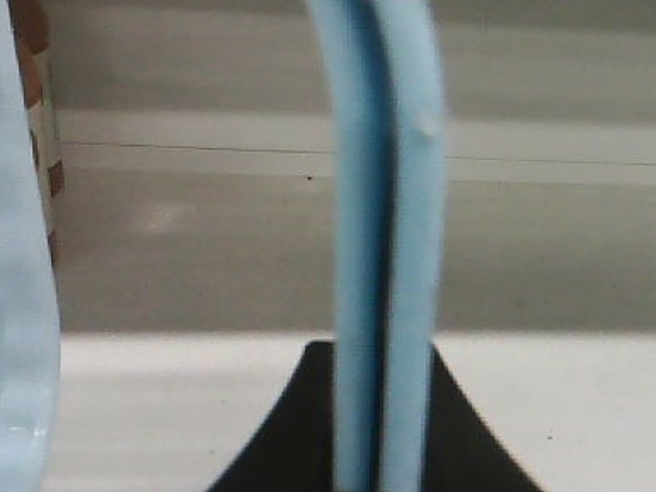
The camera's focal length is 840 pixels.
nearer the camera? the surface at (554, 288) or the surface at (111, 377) the surface at (111, 377)
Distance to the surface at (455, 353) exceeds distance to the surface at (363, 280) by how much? 358 mm
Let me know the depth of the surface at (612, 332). 465 mm
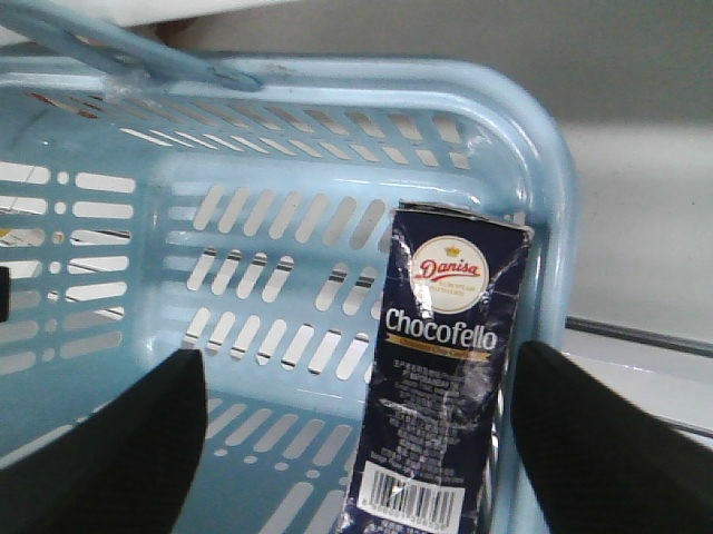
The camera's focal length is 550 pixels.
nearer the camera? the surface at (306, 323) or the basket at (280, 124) the basket at (280, 124)
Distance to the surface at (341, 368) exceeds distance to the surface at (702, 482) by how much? 267 mm
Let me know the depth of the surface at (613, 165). 356 mm
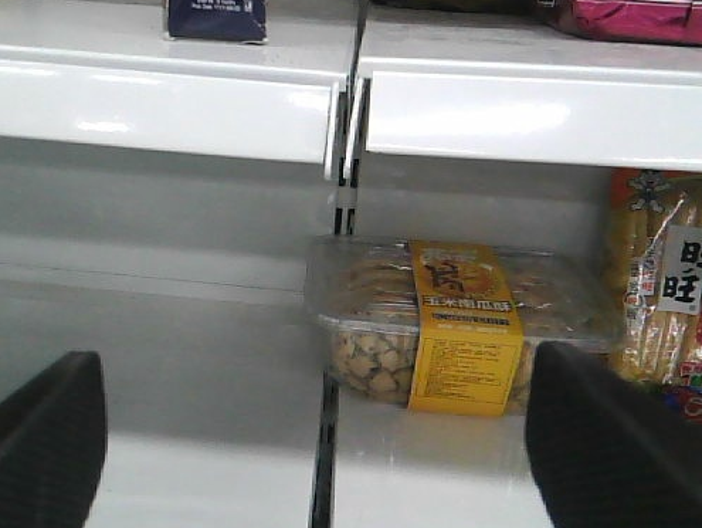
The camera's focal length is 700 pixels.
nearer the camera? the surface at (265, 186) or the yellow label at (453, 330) the yellow label at (453, 330)
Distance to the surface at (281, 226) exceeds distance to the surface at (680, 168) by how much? 410 mm
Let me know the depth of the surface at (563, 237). 644 mm
